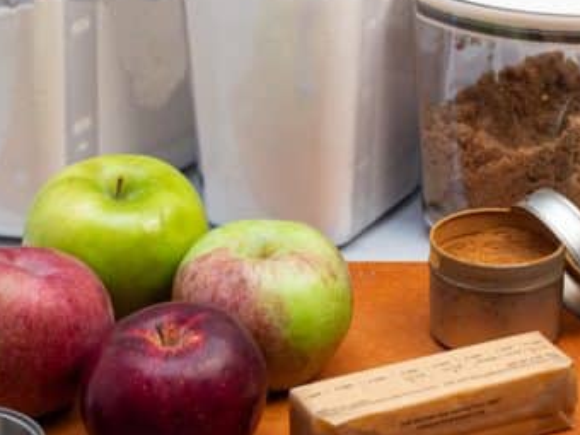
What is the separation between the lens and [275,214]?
1.09 m

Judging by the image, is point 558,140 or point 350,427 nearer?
point 350,427

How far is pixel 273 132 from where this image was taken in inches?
41.7

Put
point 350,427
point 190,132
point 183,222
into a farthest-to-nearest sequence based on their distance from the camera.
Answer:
point 190,132 → point 183,222 → point 350,427

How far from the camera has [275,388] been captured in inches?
37.0

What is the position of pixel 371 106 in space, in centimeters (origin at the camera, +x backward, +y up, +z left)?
(-109, 7, -5)

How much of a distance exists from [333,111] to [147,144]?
0.18m

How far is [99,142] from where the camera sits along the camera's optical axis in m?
1.12

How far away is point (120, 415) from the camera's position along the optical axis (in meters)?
0.83

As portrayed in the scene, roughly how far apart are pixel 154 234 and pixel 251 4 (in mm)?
162

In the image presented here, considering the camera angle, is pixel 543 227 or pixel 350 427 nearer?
pixel 350 427

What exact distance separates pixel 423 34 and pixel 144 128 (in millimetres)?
224

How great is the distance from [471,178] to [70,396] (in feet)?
1.05

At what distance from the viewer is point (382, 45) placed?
1076 mm

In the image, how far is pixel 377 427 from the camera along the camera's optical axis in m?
0.83

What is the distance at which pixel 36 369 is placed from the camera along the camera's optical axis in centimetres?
88

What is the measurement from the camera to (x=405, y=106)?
1.14 meters

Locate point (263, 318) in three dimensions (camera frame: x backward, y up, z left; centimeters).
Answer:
(-91, -6, 1)

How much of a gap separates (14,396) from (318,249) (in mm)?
190

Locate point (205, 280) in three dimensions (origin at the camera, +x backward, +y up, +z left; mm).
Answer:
(-926, -36, 48)

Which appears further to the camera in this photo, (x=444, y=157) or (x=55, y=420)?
(x=444, y=157)

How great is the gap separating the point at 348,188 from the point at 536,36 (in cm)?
17

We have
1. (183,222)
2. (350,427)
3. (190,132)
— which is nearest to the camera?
(350,427)
